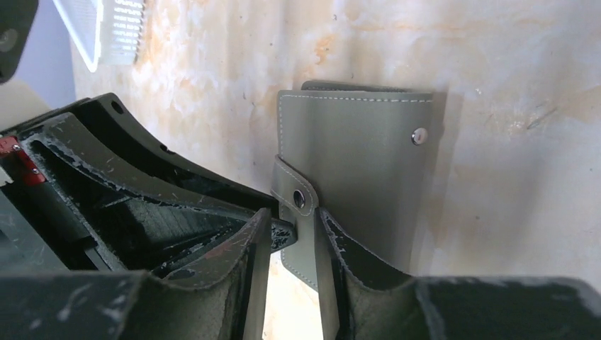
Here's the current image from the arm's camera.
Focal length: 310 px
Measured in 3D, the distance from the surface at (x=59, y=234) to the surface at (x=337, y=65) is 14.6 cm.
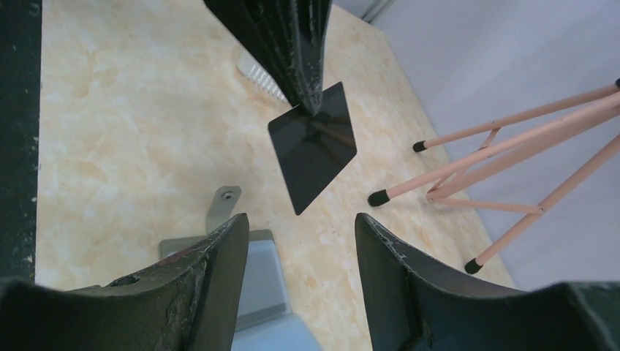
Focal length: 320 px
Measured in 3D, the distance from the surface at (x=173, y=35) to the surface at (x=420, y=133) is 50.8 cm.
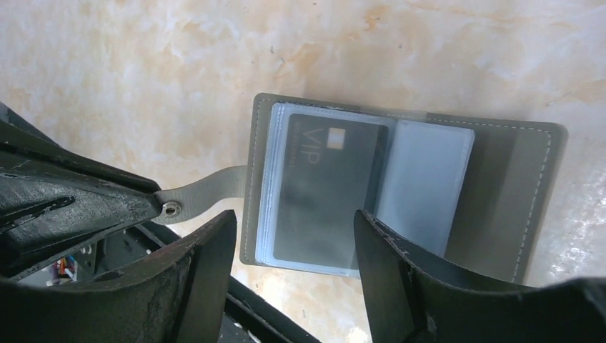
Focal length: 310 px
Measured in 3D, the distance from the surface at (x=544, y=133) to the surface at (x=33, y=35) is 55.6 cm.
